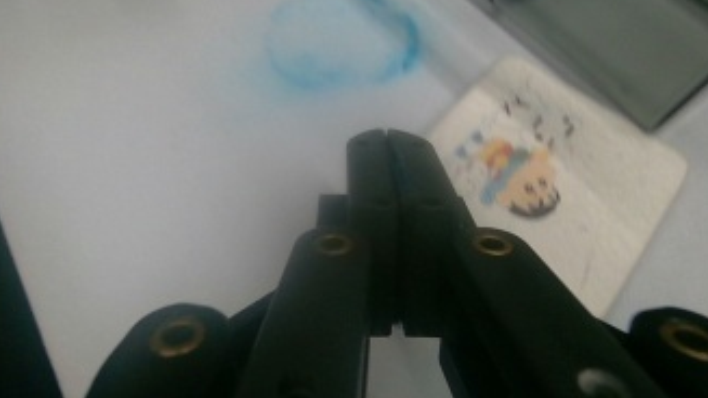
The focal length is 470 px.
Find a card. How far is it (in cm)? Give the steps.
Location: (564, 178)
Edges: (448, 115), (646, 239)
Span in pixels = √((646 − 448)² + (239 − 115)²) = 234 px
True span ≈ 5.9 cm
Depth = focal length × true span / span in pixels = 470 × 5.9 / 234 = 11.9 cm
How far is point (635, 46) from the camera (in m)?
0.148
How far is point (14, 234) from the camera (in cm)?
11.6
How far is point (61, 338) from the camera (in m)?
0.104
